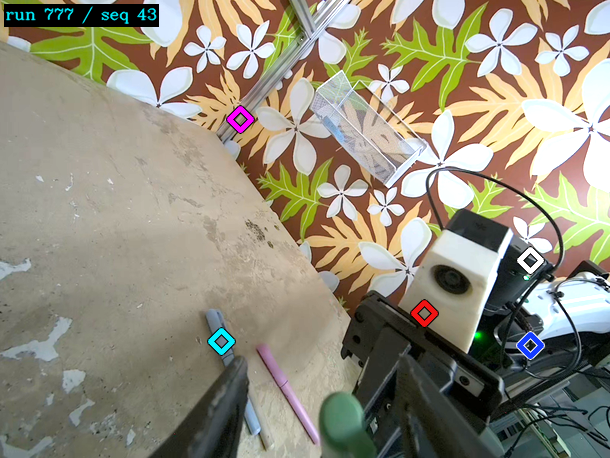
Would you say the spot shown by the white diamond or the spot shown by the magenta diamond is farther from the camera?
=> the spot shown by the magenta diamond
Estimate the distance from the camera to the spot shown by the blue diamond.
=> about 0.25 metres
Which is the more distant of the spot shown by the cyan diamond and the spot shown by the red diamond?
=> the spot shown by the cyan diamond
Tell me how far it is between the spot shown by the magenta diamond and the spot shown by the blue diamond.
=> about 0.83 metres
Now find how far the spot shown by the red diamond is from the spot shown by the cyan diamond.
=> about 0.24 metres
